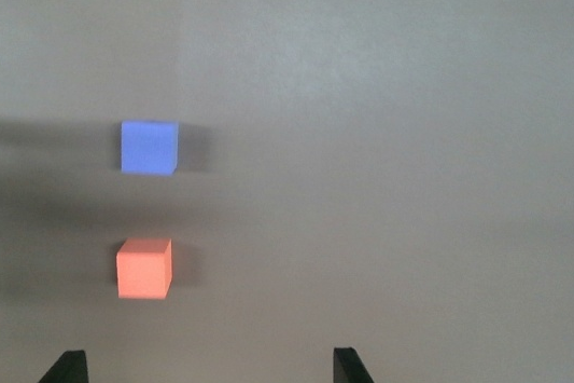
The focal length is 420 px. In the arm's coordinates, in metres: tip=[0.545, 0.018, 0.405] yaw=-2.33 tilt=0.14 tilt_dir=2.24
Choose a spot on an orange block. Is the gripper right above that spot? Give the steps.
Orange block: pixel (143, 259)
Going straight down, the gripper lands at: (233, 170)
Error right in the picture: about -0.116 m
Error up in the picture: about -0.103 m
Picture right, in the arm's axes = (cos(yaw), sin(yaw)) = (cos(-2.33), sin(-2.33)) = (-0.688, -0.725)
Picture up, in the arm's axes = (-sin(yaw), cos(yaw)) = (0.725, -0.688)
Move = error right * picture right + error up * picture up = -0.116 * (-0.688, -0.725) + (-0.103) * (0.725, -0.688) = (0.005, 0.155) m
Goal = tip + move = (0.545, 0.018) + (0.005, 0.155) = (0.550, 0.173) m
Distance to move = sqrt(0.005^2 + 0.155^2) = 0.155 m
Lined up (within 0.02 m)? 0.155 >= 0.02, so no
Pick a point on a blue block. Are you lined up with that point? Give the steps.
Blue block: pixel (148, 142)
Going straight down, the gripper lands at: (233, 170)
Error right in the picture: about -0.101 m
Error up in the picture: about 0.045 m
Picture right, in the arm's axes = (cos(yaw), sin(yaw)) = (cos(-2.33), sin(-2.33)) = (-0.688, -0.725)
Picture up, in the arm's axes = (-sin(yaw), cos(yaw)) = (0.725, -0.688)
Move = error right * picture right + error up * picture up = -0.101 * (-0.688, -0.725) + 0.045 * (0.725, -0.688) = (0.102, 0.042) m
Goal = tip + move = (0.545, 0.018) + (0.102, 0.042) = (0.647, 0.060) m
Distance to move = sqrt(0.102^2 + 0.042^2) = 0.110 m
Lined up (within 0.02 m)? 0.110 >= 0.02, so no
